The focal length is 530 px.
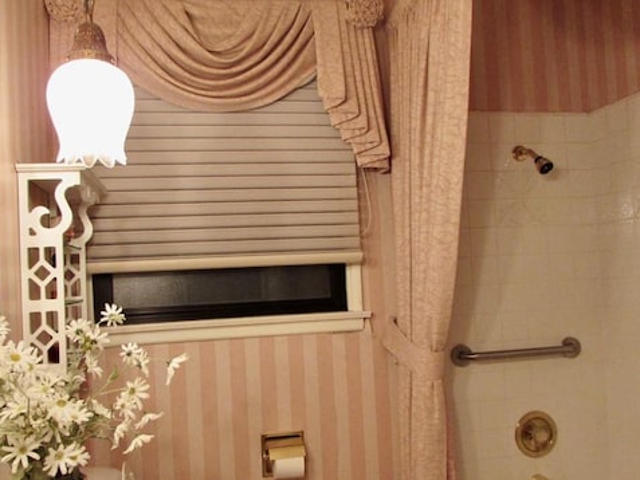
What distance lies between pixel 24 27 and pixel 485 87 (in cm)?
165

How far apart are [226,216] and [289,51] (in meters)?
0.63

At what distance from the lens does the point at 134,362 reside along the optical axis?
3.79ft

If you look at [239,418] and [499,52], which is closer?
[239,418]

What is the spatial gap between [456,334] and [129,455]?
50.4 inches

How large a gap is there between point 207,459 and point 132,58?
1.41m

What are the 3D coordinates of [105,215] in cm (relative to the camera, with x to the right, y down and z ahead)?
(-73, -8, 176)

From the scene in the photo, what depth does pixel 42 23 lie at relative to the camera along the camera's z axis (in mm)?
1703

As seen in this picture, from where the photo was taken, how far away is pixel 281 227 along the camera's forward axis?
6.21ft

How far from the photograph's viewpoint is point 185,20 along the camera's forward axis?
1.81m

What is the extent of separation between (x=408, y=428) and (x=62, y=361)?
1.13m

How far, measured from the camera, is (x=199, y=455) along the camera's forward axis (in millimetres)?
1806

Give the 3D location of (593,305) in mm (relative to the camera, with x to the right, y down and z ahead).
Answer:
(1106, 266, 2205)

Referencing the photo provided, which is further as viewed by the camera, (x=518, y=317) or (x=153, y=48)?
(x=518, y=317)

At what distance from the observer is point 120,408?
3.47 feet

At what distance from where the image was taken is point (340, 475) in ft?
6.27

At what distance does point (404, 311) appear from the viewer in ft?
6.03

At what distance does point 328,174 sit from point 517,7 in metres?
1.07

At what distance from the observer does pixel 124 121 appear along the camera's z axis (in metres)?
1.20

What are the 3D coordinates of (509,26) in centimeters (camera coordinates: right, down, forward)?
(75, -85, 219)

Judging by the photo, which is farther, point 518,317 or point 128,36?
point 518,317
